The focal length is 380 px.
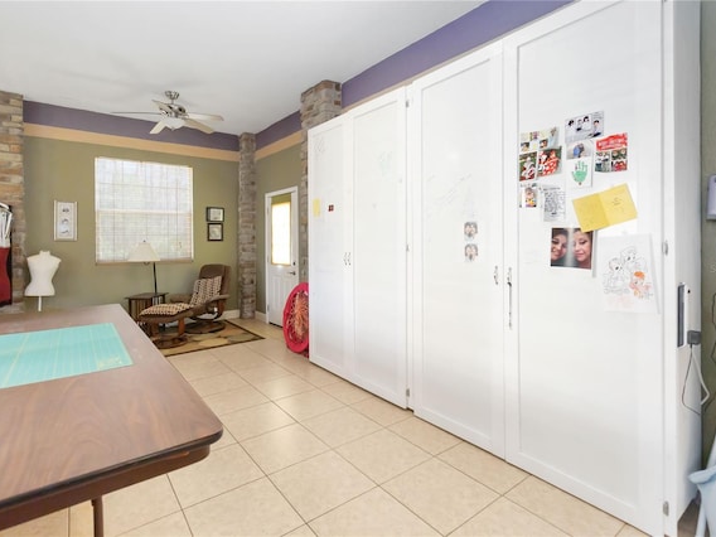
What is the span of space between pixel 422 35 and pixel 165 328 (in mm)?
5243

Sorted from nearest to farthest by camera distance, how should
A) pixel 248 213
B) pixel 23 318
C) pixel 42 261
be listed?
pixel 23 318 < pixel 42 261 < pixel 248 213

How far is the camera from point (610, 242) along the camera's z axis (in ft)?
5.89

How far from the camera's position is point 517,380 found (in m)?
2.21

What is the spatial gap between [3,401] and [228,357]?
3456mm

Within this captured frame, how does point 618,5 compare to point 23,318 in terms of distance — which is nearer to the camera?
point 618,5

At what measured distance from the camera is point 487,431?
2399mm

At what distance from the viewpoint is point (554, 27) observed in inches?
78.3

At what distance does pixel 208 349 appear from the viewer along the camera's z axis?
4695mm

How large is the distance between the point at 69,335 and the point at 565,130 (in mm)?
2635

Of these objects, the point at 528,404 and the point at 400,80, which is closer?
the point at 528,404

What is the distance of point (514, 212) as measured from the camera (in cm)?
217

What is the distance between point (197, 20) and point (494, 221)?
9.89 ft

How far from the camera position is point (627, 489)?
1.81m

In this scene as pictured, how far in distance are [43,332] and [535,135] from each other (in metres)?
2.72

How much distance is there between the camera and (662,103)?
1644 mm

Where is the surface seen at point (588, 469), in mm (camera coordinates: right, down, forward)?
(1165, 1019, 1942)

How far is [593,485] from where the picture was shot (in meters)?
1.92

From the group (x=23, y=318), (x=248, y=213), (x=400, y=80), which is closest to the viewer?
(x=23, y=318)

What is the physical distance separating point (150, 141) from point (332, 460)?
5.48 metres

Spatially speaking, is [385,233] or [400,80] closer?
[385,233]

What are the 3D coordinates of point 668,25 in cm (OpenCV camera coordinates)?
(131, -102, 162)

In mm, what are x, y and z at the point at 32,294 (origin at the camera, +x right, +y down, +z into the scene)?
(-3981, 314, 4557)
